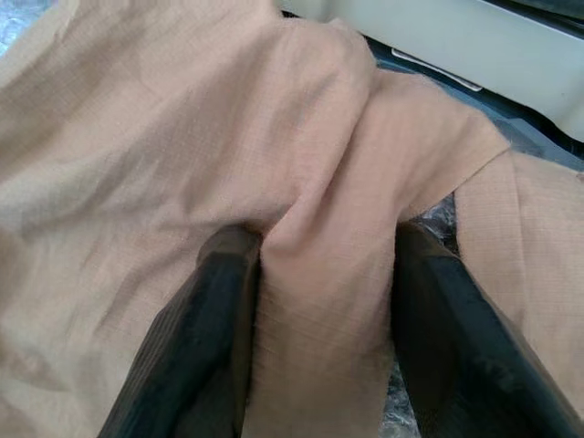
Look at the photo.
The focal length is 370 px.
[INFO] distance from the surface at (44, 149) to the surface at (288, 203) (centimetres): 6.9
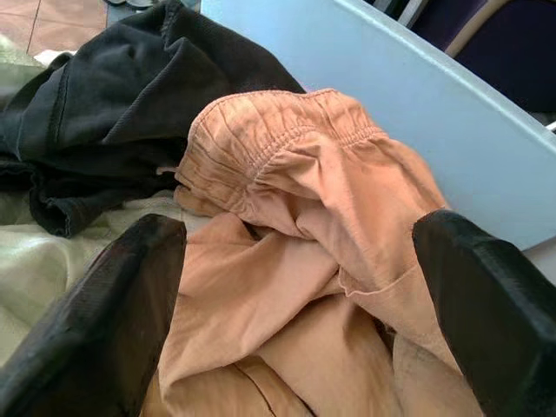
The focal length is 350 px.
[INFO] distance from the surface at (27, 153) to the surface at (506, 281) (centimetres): 20.1
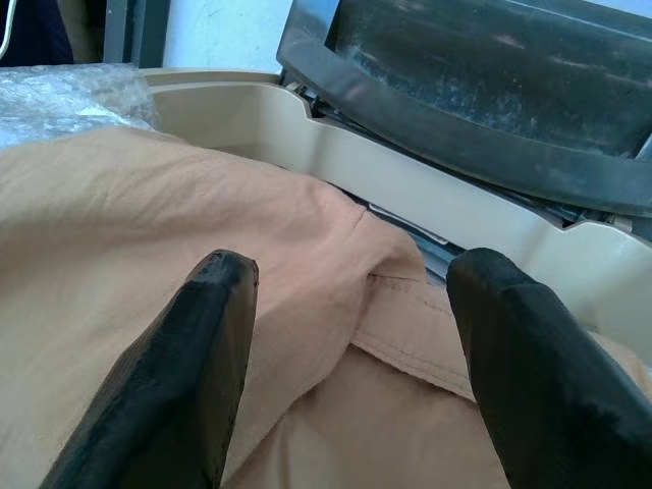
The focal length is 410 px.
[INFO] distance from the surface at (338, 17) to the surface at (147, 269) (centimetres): 41.8
